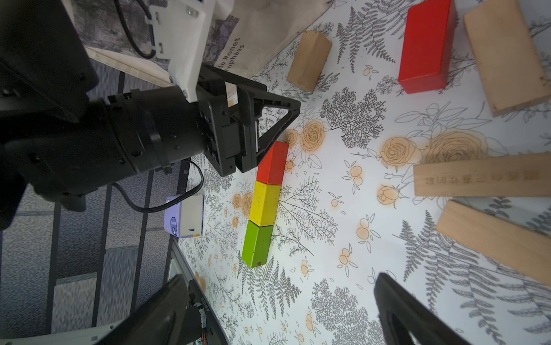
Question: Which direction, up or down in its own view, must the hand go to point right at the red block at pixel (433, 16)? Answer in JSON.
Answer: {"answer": "up"}

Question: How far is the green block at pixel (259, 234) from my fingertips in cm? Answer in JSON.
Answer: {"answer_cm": 19.9}

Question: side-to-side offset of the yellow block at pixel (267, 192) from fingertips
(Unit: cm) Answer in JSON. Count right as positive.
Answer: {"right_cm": -1.8}

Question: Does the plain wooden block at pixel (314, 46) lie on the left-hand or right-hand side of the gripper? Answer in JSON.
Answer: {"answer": "right"}

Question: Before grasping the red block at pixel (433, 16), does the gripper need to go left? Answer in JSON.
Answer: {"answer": false}

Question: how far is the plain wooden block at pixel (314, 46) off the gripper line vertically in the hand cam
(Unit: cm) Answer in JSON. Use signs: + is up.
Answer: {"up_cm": 11.3}

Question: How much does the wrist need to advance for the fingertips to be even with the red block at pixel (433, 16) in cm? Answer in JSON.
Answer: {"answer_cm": 12.1}

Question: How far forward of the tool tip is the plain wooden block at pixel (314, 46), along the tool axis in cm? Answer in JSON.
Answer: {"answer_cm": 21.6}

